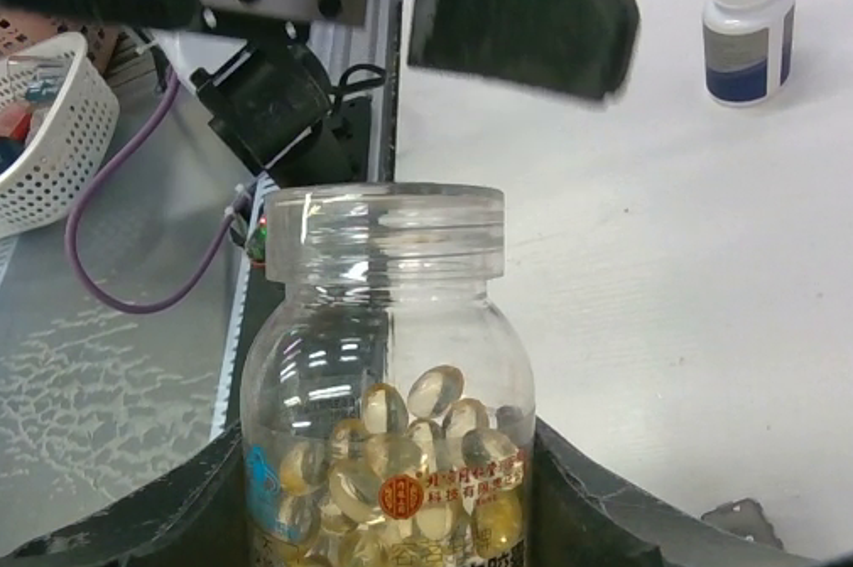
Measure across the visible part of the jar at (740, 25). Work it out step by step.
Physical span ≈ 5.0 cm
Edges: (705, 25), (793, 25)
Span in pixels = 793 − 705 = 88 px
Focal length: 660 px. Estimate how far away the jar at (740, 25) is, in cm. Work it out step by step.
Distance = focal length × physical span / span in pixels = 660 × 5.0 / 88 = 37.5 cm
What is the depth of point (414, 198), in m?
0.092
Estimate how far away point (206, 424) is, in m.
0.499
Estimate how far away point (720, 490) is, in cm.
33.7
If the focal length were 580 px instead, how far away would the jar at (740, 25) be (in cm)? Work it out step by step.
Distance = focal length × physical span / span in pixels = 580 × 5.0 / 88 = 33.0 cm
